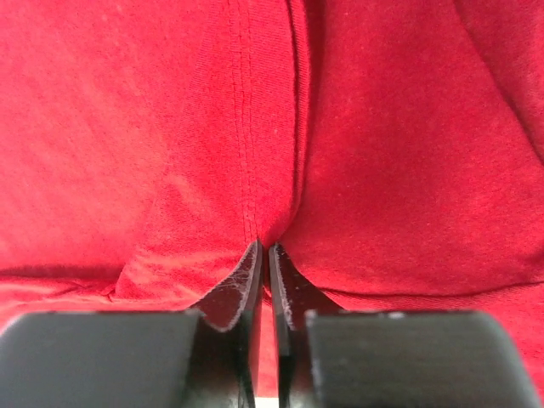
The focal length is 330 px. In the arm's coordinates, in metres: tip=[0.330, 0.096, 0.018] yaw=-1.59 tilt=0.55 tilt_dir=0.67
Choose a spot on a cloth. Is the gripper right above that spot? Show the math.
Cloth: at (266, 222)
Where the gripper would land: (266, 251)
Gap right in the image ≈ 0.003 m
Gap up in the image ≈ 0.018 m
Image right, in the arm's axes = (cos(yaw), sin(yaw)) = (cos(-1.59), sin(-1.59)) = (-0.019, -1.000)
Image up, in the arm's axes = (-sin(yaw), cos(yaw)) = (1.000, -0.019)
Move = gap right · image right + gap up · image up = 0.003 · (-0.019, -1.000) + 0.018 · (1.000, -0.019) = (0.018, -0.003) m
Target = tip + move = (0.330, 0.096) + (0.018, -0.003) = (0.348, 0.093) m
Distance to move = √(0.018² + (-0.003)²) = 0.018 m
Lined up (within 0.02 m)? 0.018 < 0.02, so yes
